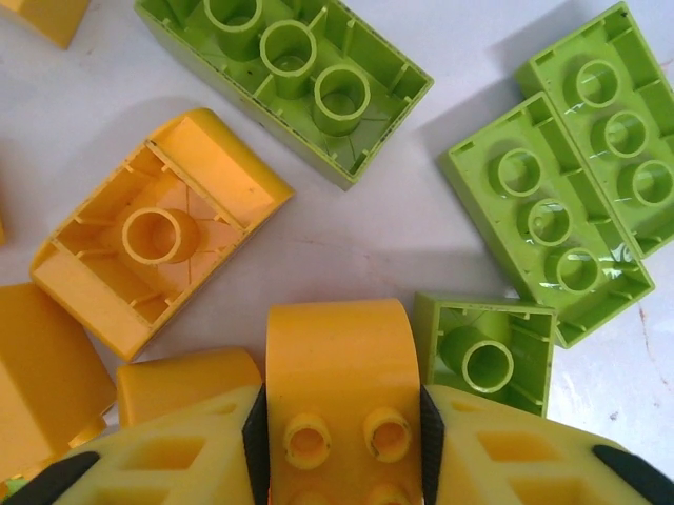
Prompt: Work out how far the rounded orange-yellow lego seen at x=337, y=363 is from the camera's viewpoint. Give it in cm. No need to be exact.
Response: 8 cm.

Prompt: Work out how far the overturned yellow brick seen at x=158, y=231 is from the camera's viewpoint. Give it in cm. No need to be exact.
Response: 10 cm.

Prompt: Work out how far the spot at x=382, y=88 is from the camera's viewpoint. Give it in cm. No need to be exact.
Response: 11 cm.

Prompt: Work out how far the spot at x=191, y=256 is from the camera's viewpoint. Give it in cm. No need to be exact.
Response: 10 cm.

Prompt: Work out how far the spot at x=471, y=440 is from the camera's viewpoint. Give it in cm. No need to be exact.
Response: 7 cm.

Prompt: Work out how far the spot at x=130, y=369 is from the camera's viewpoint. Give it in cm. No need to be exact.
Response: 10 cm.

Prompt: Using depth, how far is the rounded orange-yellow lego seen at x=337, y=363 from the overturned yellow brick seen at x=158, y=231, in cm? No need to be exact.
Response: 5 cm.

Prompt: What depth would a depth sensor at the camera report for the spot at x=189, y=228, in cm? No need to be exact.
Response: 10 cm.

